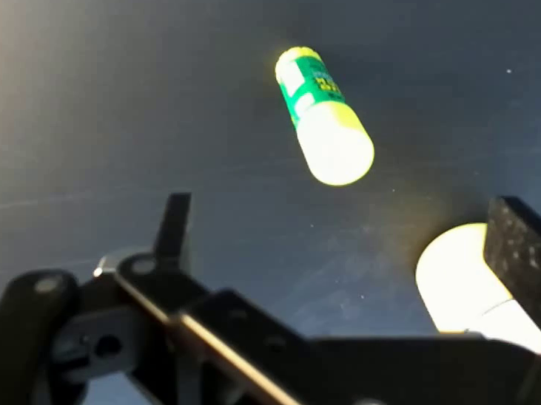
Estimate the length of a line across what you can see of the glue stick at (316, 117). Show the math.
Actual size ≈ 2.9 cm
Edges: (294, 126), (348, 105)
Size in pixels = sqrt((348 - 294)^2 + (126 - 105)^2) = 58 px
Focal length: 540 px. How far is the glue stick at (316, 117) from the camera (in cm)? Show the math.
Distance from the camera = focal length * actual size / size in pixels = 540 * 2.9 / 58 = 27.0 cm
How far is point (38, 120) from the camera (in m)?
0.36
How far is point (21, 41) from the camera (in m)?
0.33
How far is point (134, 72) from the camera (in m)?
0.35
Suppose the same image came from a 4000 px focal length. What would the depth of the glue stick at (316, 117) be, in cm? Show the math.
Distance from the camera = focal length * actual size / size in pixels = 4000 * 2.9 / 58 = 200.0 cm
